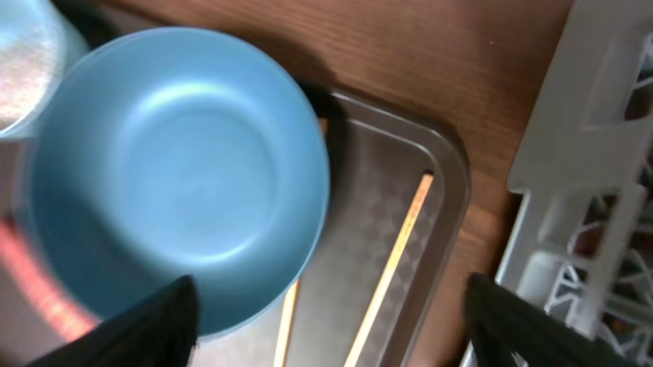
Query: Going by depth from the camera, is pixel (456,56) the nearer one relative to pixel (541,208)?
Result: No
Query: Going by depth from the camera, is pixel (104,63) the nearer one relative to pixel (177,197)?
Result: Yes
Query: Estimate how far from the lens pixel (221,126) is.
Result: About 25.1 cm
